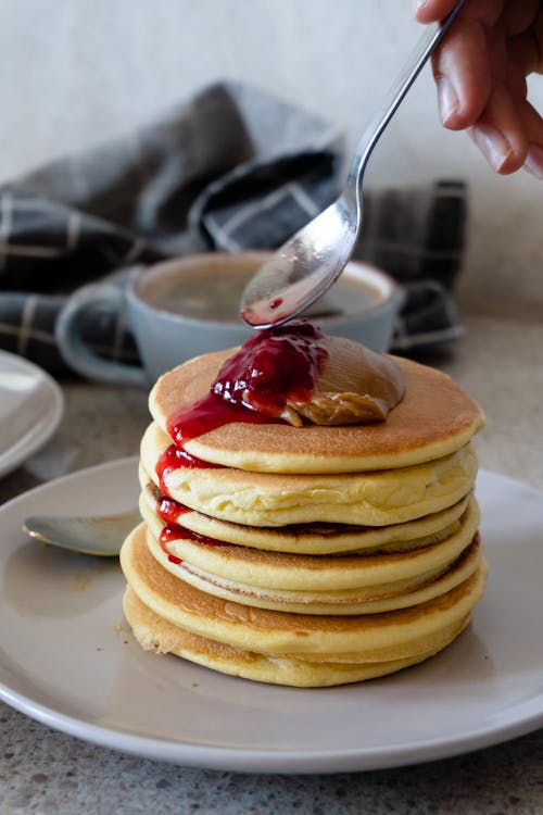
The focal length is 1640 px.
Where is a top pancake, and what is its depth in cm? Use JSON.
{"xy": [328, 447], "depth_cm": 45.5}
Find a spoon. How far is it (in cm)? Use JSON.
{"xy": [84, 531], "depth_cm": 54.6}
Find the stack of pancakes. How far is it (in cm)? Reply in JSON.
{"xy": [307, 538], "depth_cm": 45.5}
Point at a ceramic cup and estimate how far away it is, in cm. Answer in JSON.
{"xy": [210, 311], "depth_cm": 68.5}
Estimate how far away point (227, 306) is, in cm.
68.7
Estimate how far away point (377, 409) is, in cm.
46.8
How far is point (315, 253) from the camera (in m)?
0.53
